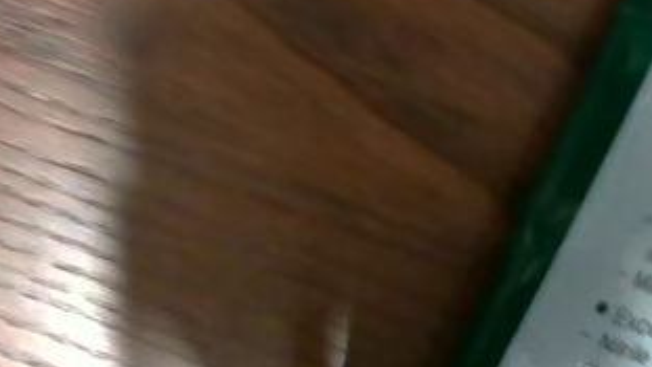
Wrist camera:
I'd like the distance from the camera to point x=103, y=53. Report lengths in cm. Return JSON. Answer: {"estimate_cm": 7.9}
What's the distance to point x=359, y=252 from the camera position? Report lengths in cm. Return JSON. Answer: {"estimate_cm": 8.5}
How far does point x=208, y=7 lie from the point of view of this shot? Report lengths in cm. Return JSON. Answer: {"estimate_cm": 7.7}
